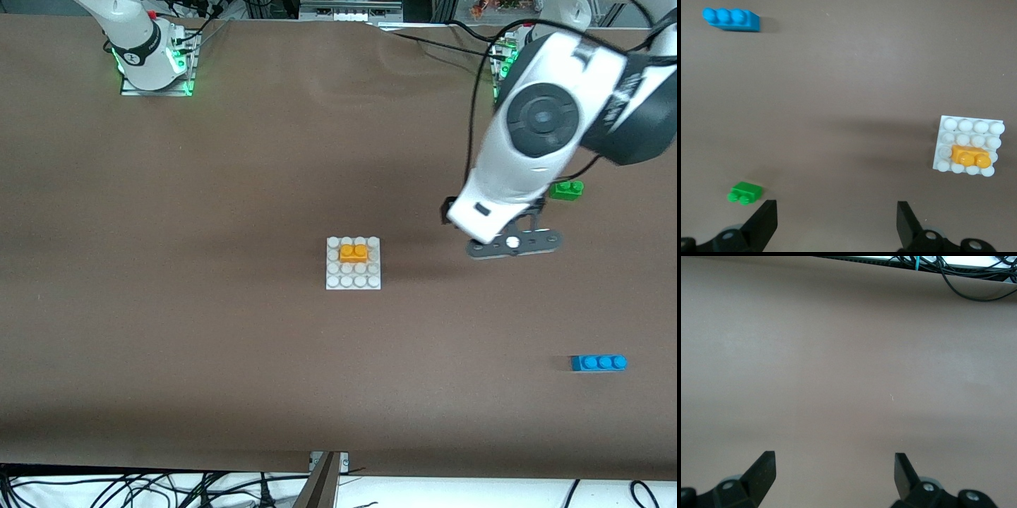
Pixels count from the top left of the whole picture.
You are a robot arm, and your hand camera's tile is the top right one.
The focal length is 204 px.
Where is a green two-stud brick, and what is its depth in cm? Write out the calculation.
Position in the image: (745, 193)
Opposite edges: (731, 190), (760, 198)
Size in pixels = sqrt((760 - 731)^2 + (198 - 190)^2) = 30 px
Actual size: about 7.4 cm
Depth = focal length * actual size / size in pixels = 204 * 7.4 / 30 = 50.3 cm
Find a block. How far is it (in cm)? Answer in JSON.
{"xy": [970, 157], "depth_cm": 40.7}
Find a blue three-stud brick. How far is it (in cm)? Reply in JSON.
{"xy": [732, 19], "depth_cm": 42.0}
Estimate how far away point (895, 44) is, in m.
0.431
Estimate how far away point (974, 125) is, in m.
0.431
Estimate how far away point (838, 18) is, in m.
0.434
